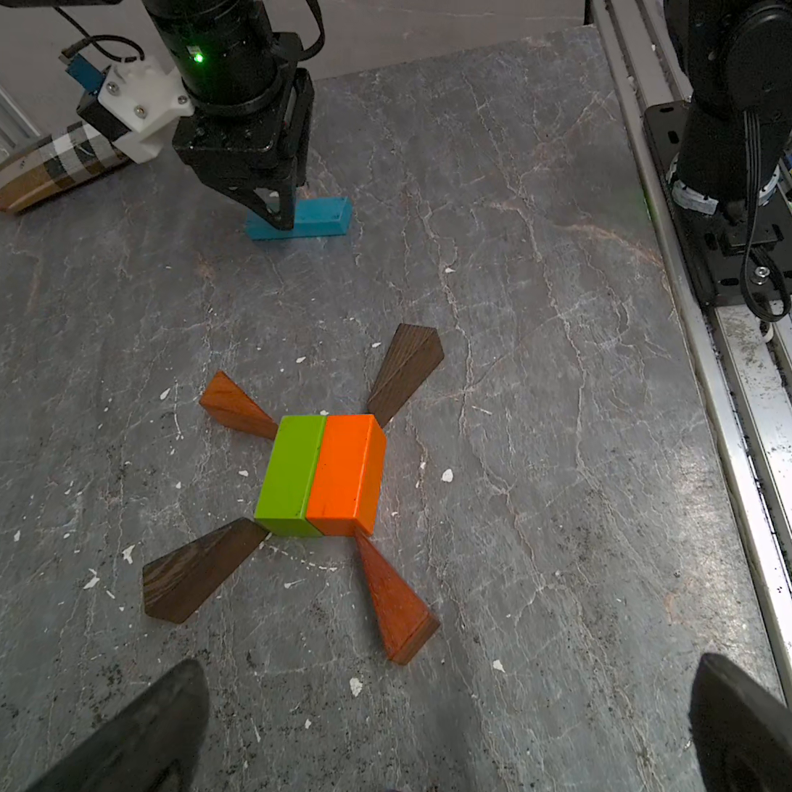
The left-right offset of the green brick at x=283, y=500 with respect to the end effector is 0.090 m to the left.
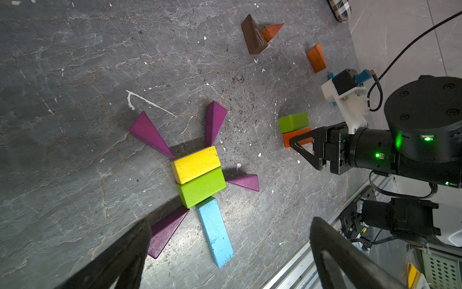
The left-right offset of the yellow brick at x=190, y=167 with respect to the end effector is 0.052 m to the left.
